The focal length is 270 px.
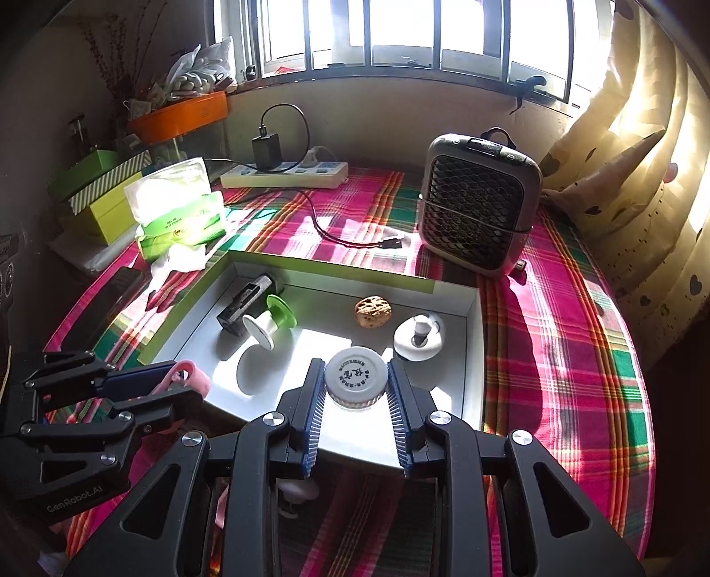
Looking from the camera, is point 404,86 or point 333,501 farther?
point 404,86

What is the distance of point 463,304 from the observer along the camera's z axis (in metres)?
0.217

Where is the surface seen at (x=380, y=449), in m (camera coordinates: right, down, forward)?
(0.018, 0.096, 0.154)

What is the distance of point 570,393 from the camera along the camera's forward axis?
0.543ft

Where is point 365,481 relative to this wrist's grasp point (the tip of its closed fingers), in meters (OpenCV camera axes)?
(0.007, 0.076, 0.012)

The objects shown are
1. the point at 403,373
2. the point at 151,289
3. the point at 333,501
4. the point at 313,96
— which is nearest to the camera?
the point at 403,373

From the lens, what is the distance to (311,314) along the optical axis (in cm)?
23.5

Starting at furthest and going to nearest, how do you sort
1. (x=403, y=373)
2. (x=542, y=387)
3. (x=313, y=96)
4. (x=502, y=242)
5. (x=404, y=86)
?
(x=313, y=96) → (x=404, y=86) → (x=502, y=242) → (x=542, y=387) → (x=403, y=373)

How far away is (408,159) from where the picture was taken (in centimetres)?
51.6

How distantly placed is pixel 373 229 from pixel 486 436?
290 mm

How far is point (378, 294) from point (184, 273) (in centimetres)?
24.0

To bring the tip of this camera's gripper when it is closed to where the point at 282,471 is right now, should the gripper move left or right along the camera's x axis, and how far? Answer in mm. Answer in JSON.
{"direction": "left", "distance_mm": 21}

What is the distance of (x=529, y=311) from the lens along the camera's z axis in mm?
230

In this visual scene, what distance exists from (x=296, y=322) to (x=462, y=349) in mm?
140

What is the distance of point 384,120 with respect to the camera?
475 mm

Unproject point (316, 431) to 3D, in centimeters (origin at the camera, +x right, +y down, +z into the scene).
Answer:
(-1.2, 4.5, 8.4)

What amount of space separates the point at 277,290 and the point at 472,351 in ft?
0.569

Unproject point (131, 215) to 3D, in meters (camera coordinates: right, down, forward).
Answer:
(-0.466, -0.174, 0.416)

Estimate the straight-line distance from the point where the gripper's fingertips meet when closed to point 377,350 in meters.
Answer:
0.080

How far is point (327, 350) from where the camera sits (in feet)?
0.686

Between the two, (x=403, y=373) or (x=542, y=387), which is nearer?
(x=403, y=373)

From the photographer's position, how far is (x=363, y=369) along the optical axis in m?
0.111

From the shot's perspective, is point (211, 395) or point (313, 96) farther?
point (313, 96)

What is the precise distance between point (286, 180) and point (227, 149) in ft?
1.156

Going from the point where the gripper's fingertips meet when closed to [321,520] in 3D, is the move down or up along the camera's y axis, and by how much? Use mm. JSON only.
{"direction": "down", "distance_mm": 96}

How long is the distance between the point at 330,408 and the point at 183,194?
342 millimetres

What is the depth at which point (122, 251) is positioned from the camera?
13.97 inches
